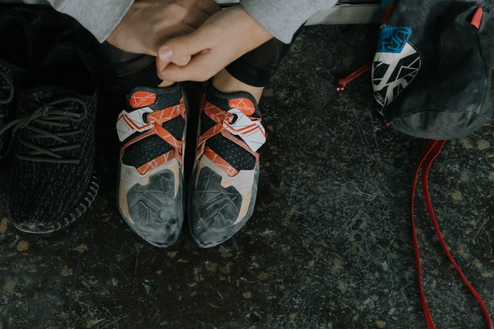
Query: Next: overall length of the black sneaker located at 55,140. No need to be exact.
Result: 27 centimetres.
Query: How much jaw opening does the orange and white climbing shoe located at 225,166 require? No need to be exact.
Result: 8 centimetres.
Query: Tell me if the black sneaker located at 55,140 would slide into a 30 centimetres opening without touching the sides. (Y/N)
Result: Y.
